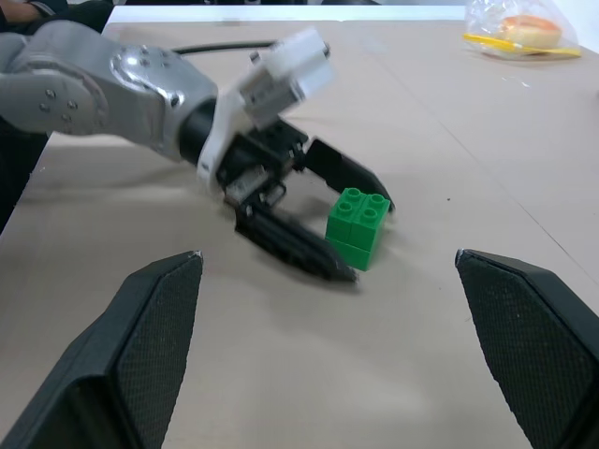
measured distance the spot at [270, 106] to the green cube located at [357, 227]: 8.5 cm
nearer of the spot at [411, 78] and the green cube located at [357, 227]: the green cube located at [357, 227]
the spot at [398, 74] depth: 48.2 cm
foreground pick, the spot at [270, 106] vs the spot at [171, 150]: the spot at [270, 106]
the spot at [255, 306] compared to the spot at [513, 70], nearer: the spot at [255, 306]
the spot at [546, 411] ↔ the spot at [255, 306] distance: 15.7 cm
